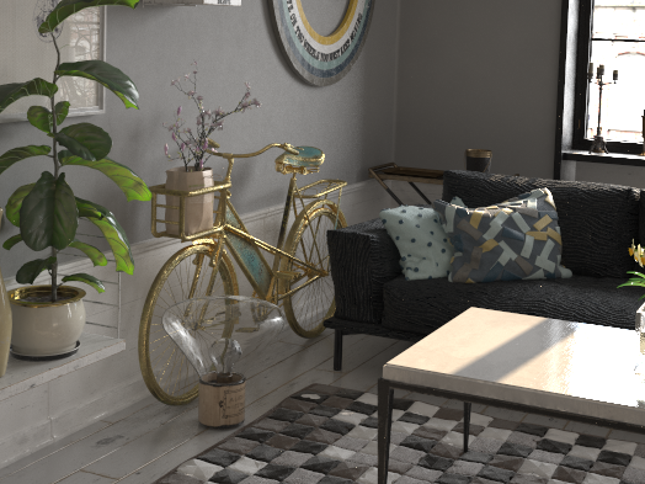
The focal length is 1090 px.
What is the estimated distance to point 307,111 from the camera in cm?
517

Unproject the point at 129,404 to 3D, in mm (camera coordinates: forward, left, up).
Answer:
(4157, 707, -591)

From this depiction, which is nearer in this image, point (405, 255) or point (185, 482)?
point (185, 482)

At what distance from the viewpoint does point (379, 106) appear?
19.4 feet

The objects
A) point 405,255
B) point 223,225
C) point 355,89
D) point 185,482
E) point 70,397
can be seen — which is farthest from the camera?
point 355,89

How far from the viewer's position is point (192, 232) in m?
4.00

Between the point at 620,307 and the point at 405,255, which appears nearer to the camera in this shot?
the point at 620,307

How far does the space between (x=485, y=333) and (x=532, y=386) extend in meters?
0.49

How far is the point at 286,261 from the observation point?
4.73m

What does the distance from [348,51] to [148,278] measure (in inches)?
71.2

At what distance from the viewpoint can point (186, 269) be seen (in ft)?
13.3

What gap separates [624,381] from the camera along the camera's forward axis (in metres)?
2.93

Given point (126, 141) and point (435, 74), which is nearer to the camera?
point (126, 141)

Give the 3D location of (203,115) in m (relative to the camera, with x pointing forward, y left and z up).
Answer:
(3.98, 0.43, 0.46)

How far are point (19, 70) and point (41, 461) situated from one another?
1252 mm

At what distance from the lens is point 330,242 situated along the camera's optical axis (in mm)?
4543

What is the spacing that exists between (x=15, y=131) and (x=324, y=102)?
212cm

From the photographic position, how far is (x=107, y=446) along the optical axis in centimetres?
378

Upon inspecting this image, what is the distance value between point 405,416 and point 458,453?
1.18 feet

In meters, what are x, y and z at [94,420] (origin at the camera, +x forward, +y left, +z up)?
(3.98, 0.80, -0.62)

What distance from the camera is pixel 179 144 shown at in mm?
3985

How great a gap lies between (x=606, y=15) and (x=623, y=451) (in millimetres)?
33836

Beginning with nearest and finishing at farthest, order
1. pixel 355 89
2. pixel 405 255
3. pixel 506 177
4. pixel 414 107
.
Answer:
pixel 405 255
pixel 506 177
pixel 355 89
pixel 414 107
